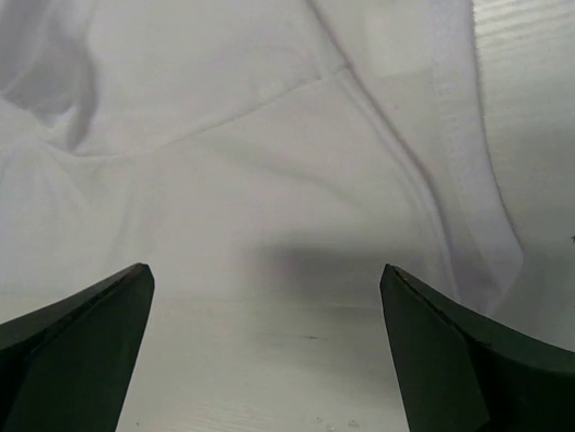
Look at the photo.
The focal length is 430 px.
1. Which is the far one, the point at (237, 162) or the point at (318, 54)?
As for the point at (237, 162) and the point at (318, 54), the farther away is the point at (237, 162).
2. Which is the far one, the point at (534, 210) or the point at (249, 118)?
As for the point at (534, 210) and the point at (249, 118), the farther away is the point at (249, 118).
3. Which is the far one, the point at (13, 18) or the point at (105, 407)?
As for the point at (13, 18) and the point at (105, 407), the farther away is the point at (13, 18).
